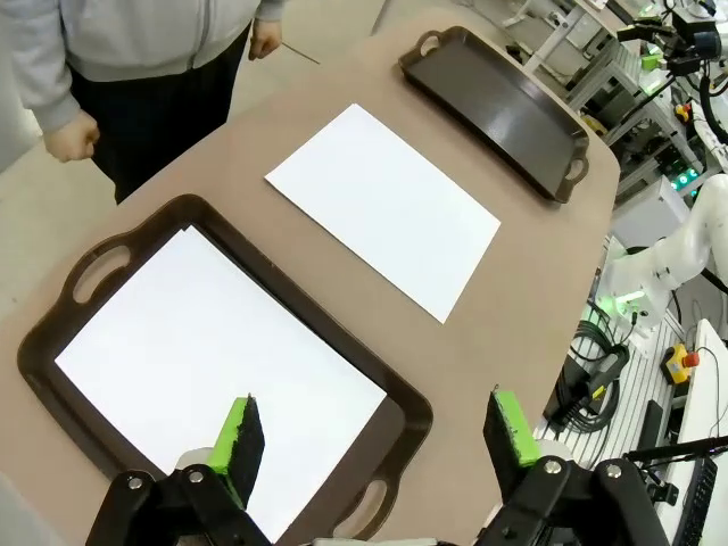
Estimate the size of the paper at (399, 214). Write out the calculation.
Actual size: about 29.3 cm
Endpoints: (309, 140), (471, 272)
Size in pixels = sqrt((471 - 309)^2 + (272 - 140)^2) = 209 px
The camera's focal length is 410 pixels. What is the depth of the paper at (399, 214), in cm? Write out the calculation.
Depth = focal length * actual size / size in pixels = 410 * 29.3 / 209 = 57.5 cm
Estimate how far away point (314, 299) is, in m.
0.471
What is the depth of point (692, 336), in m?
0.942
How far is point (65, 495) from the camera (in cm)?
29.9
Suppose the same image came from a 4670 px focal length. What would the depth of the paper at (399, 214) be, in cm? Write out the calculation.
Depth = focal length * actual size / size in pixels = 4670 * 29.3 / 209 = 654.7 cm
